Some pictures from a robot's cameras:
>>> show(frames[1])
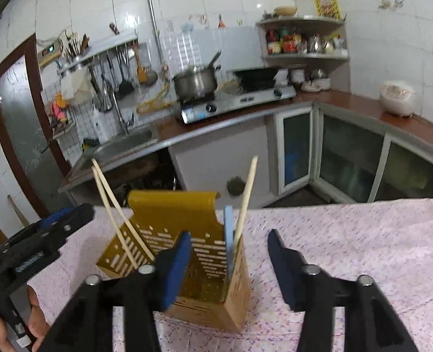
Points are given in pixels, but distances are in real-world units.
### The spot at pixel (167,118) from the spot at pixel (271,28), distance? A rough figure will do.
They're about 45 in apart.

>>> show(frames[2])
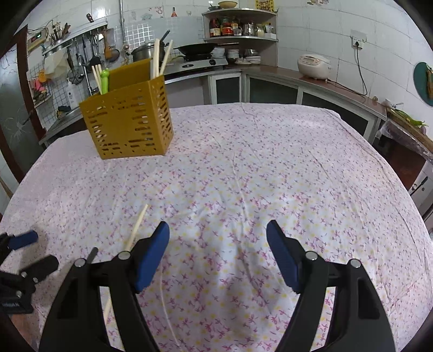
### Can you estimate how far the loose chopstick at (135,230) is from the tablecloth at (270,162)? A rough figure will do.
approx 8 in

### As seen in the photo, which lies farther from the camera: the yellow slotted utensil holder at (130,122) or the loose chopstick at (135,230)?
That would be the yellow slotted utensil holder.

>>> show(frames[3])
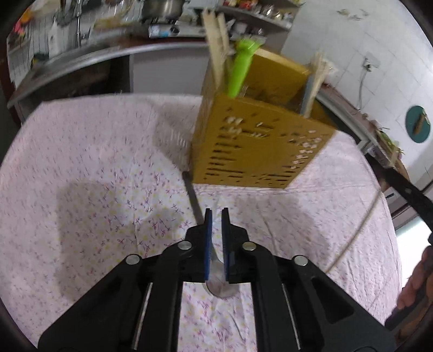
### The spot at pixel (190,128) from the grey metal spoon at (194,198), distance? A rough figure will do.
Best guess: 5 in.

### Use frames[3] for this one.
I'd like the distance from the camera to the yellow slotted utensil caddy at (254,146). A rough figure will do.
The depth is 7 in.

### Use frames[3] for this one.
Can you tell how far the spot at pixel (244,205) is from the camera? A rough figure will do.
Depth: 9 in.

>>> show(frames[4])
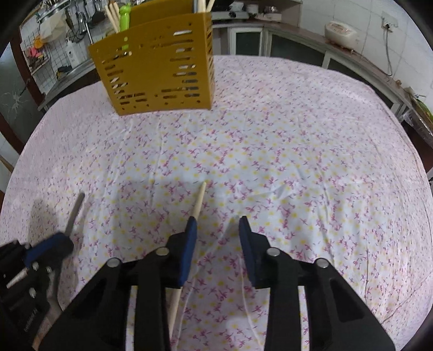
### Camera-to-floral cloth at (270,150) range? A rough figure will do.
Estimated at 7 in.

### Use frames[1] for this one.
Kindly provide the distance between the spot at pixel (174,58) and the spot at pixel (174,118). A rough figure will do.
Around 18 in.

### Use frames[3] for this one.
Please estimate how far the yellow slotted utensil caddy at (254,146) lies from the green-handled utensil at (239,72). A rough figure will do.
I'd say 3 in.

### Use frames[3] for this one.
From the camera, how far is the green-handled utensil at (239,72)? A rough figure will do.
It's 6 in away.

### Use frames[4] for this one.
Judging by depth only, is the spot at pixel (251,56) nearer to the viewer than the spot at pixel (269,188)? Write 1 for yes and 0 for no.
0

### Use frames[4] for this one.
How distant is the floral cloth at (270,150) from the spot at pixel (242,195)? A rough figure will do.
Somewhere around 2 in.

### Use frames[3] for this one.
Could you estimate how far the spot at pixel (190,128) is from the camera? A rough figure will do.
It's about 11 in away.

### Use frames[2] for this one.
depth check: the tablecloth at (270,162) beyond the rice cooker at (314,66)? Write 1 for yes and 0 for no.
0

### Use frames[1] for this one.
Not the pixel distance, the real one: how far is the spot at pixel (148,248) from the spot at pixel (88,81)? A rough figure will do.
Just about 49 in.

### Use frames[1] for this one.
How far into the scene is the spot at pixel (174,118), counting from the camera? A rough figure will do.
Looks like 46 in.

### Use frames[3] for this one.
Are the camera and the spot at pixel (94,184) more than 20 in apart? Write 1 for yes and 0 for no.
0

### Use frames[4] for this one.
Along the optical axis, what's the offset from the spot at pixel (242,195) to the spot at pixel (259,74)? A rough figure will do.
Roughly 4 in farther from the camera.

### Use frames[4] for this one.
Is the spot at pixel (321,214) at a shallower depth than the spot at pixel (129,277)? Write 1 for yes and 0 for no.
0

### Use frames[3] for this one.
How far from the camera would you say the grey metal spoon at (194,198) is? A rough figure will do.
About 8 in.

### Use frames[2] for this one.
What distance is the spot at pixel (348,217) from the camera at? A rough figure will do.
About 6 in.

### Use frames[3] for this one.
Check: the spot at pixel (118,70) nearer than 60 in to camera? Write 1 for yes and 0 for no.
1

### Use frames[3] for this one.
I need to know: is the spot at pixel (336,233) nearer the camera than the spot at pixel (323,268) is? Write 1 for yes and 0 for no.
0

